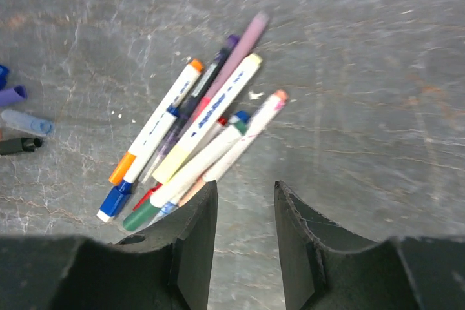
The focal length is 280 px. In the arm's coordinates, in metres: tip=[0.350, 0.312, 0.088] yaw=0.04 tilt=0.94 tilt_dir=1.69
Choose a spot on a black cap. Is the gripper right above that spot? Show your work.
Black cap: at (17, 145)
Where the gripper would land: (256, 181)
Error right in the image ≈ -0.207 m
Error up in the image ≈ 0.030 m
Image right, in the arm's axes = (cos(yaw), sin(yaw)) = (cos(0.04), sin(0.04)) = (0.999, 0.040)
Image up, in the arm's axes = (-sin(yaw), cos(yaw)) = (-0.040, 0.999)
Move = error right · image right + error up · image up = -0.207 · (0.999, 0.040) + 0.030 · (-0.040, 0.999) = (-0.208, 0.022) m
Goal = tip + move = (0.350, 0.312) + (-0.208, 0.022) = (0.142, 0.334) m
Length of the move = √((-0.208)² + 0.022²) = 0.209 m
Lined up (within 0.02 m)? 0.209 ≥ 0.02, so no
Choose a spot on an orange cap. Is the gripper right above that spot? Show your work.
Orange cap: at (125, 163)
Where the gripper would land: (256, 181)
Error right in the image ≈ -0.106 m
Error up in the image ≈ 0.015 m
Image right, in the arm's axes = (cos(yaw), sin(yaw)) = (cos(0.04), sin(0.04)) = (0.999, 0.040)
Image up, in the arm's axes = (-sin(yaw), cos(yaw)) = (-0.040, 0.999)
Move = error right · image right + error up · image up = -0.106 · (0.999, 0.040) + 0.015 · (-0.040, 0.999) = (-0.106, 0.011) m
Goal = tip + move = (0.350, 0.312) + (-0.106, 0.011) = (0.244, 0.323) m
Length of the move = √((-0.106)² + 0.011²) = 0.107 m
Lined up (within 0.02 m)? 0.107 ≥ 0.02, so no
